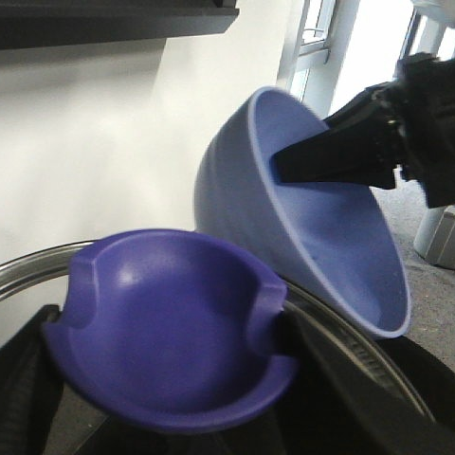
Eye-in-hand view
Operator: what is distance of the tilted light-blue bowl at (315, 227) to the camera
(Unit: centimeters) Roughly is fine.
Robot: 31 cm
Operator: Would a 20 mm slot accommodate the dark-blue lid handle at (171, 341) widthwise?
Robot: No
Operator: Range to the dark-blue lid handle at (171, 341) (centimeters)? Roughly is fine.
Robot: 11 cm
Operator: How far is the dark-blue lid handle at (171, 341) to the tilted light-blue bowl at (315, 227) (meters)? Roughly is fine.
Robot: 0.22 m
